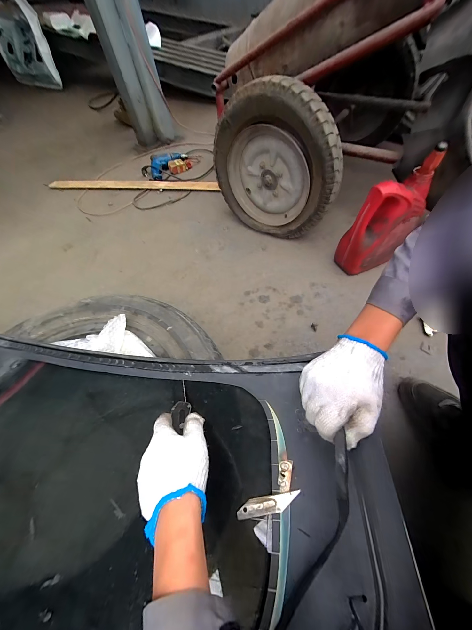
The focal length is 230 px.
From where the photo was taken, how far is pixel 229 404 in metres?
0.37

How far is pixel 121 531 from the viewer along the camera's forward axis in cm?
30.3

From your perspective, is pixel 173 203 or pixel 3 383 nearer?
pixel 3 383

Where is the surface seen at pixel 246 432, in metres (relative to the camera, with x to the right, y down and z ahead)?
(0.016, 0.177, 0.343)

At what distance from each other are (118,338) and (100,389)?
10.2 centimetres

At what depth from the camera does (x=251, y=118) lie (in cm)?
70.8

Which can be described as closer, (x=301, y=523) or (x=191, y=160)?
(x=301, y=523)

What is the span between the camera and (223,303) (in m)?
0.79

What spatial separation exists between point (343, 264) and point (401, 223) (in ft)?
0.61

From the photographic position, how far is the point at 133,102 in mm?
1378

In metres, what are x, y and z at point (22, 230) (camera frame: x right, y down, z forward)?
(-1.020, -0.403, 1.090)

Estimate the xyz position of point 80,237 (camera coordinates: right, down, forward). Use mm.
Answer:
(-713, -356, 1046)

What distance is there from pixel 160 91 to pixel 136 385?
1.72 m

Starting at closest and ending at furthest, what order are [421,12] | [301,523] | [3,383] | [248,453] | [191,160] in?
[301,523]
[248,453]
[3,383]
[421,12]
[191,160]

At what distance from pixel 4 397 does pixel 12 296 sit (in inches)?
26.83

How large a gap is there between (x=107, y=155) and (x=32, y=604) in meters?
2.01

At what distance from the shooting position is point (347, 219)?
993mm

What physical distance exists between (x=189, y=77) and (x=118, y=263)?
194.0 centimetres

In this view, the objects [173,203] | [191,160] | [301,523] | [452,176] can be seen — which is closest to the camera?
[301,523]

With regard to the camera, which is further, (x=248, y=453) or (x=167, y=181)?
(x=167, y=181)

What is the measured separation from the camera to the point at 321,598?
0.763 feet

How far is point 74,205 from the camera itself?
3.917 ft

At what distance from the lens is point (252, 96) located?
65.4cm
